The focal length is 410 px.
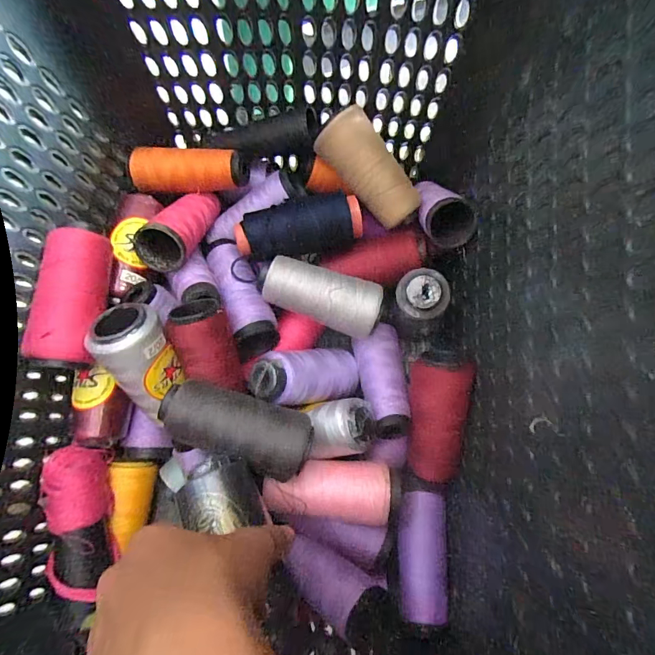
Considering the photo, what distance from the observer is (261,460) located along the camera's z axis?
0.307 meters

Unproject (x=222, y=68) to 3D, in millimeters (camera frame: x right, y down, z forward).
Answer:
(-91, -225, 357)

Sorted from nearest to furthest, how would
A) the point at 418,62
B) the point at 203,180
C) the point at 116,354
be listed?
the point at 116,354 < the point at 418,62 < the point at 203,180

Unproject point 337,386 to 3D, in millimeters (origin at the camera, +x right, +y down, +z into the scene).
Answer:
(9, 54, 374)

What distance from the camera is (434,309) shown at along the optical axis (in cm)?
33.9

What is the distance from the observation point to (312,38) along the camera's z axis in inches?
13.21

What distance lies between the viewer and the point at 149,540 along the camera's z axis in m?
0.204

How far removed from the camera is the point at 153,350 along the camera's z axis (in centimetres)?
30.4

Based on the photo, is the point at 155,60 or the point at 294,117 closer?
the point at 155,60

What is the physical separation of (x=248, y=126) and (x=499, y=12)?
0.234 m

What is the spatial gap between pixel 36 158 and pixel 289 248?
20.7cm

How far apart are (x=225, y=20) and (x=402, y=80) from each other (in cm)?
15.2

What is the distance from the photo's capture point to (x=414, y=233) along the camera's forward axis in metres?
0.392

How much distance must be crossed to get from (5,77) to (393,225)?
31.1 cm

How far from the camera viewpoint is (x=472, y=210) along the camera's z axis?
1.184ft

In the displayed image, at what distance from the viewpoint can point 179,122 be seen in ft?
1.332

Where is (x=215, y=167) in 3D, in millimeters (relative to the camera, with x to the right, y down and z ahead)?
(-107, -152, 392)

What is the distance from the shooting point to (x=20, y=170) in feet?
0.972

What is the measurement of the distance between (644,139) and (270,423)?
321mm

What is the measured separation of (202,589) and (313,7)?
1.246ft

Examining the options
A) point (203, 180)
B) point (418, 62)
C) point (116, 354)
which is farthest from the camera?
point (203, 180)

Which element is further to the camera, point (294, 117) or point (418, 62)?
point (294, 117)

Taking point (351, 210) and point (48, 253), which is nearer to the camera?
point (48, 253)
